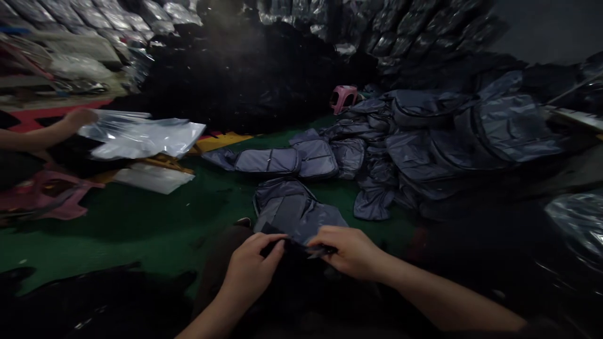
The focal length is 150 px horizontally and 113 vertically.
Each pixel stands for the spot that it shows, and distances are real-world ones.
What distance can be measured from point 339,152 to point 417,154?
0.546 metres

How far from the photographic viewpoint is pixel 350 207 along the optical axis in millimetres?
1093

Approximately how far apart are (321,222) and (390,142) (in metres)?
0.988

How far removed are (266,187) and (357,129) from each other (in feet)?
3.215

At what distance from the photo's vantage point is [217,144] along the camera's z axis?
1.532 metres

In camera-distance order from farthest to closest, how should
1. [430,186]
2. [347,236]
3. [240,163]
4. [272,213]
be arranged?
[240,163]
[430,186]
[272,213]
[347,236]

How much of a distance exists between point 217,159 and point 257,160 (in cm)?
33.5

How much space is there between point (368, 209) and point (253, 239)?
3.245 ft

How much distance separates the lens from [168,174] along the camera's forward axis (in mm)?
1089

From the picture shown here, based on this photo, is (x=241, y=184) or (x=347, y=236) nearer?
(x=347, y=236)

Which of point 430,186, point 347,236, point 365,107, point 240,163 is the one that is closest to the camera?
point 347,236

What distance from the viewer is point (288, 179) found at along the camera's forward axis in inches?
42.30

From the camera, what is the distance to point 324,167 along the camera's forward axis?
1.141m

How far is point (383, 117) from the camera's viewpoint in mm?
1254

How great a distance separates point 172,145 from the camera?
92.0 centimetres

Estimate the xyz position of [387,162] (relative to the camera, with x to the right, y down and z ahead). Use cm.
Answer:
(64.9, -9.4, 118.3)

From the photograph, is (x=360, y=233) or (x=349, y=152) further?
(x=349, y=152)

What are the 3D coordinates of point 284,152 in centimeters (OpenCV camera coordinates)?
(-17.3, -20.3, 120.6)

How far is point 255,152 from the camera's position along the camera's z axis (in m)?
1.234

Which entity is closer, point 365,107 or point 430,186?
point 430,186

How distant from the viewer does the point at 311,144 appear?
129.7 centimetres

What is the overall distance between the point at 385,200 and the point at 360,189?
20.2 cm

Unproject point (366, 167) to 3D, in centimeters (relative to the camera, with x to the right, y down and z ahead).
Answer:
(51.5, -4.0, 126.7)
